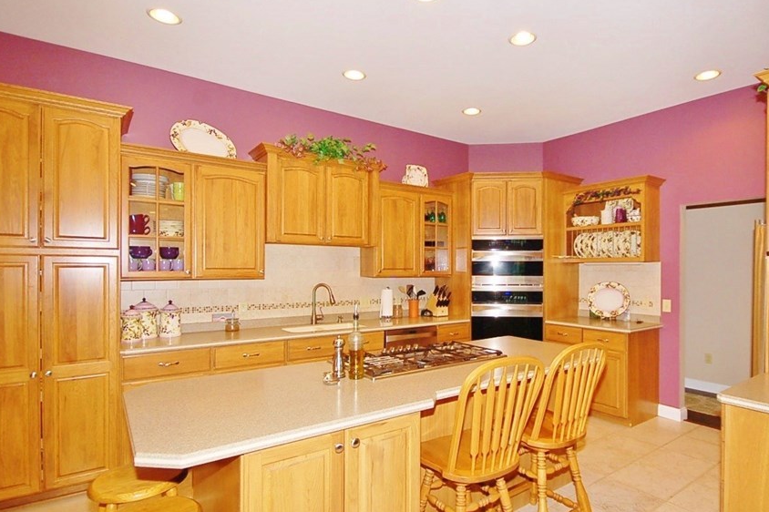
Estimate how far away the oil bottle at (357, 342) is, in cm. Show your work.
Endpoints: (356, 305), (357, 379)
True size ~ 39.5 cm
Apparent size = sqrt((357 - 356)**2 + (379 - 305)**2) = 74 px
Focal length ~ 410 px
Depth = focal length * true size / apparent size = 410 * 39.5 / 74 = 218.9 cm
